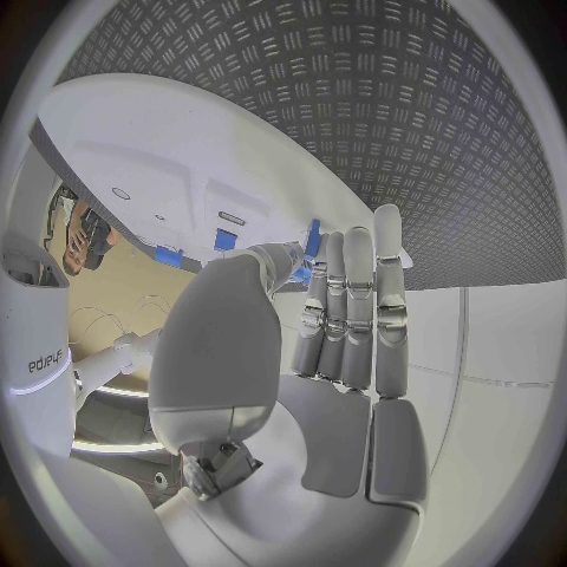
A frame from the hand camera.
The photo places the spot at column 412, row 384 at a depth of sixty-eight centimetres.
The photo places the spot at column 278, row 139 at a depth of seven centimetres.
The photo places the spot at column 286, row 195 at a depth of eleven centimetres.
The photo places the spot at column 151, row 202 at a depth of twelve centimetres.
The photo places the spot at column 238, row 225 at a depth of fourteen centimetres.
